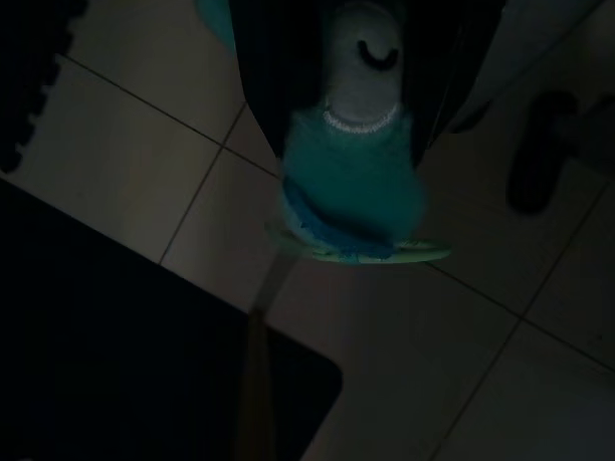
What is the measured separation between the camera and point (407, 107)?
6.9cm

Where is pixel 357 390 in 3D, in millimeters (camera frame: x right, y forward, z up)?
(86, 684, -276)

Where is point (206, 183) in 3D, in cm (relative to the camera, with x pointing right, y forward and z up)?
(-16.3, 65.3, 7.6)

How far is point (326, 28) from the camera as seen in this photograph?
0.212 feet

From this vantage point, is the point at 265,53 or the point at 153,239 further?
the point at 153,239

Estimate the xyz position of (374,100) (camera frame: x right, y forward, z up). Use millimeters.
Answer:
(11, 66, 21)

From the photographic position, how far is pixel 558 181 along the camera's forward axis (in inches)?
24.96

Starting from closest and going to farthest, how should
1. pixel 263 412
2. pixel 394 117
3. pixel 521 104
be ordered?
pixel 394 117
pixel 263 412
pixel 521 104

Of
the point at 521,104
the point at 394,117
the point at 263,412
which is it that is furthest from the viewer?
the point at 521,104

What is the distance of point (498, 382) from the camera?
2.223ft

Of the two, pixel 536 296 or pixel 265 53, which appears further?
pixel 536 296

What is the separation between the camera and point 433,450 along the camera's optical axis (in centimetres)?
69.5

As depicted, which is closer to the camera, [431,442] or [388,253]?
[388,253]

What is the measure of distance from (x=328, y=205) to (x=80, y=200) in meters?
0.69

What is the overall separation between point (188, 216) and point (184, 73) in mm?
226

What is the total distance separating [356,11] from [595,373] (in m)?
0.83

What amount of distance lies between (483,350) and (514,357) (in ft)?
0.18

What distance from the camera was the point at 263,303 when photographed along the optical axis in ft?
2.19

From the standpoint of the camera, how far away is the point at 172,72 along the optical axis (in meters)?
0.64

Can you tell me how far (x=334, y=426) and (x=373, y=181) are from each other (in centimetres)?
71.2

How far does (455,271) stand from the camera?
0.66m

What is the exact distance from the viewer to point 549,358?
670 millimetres
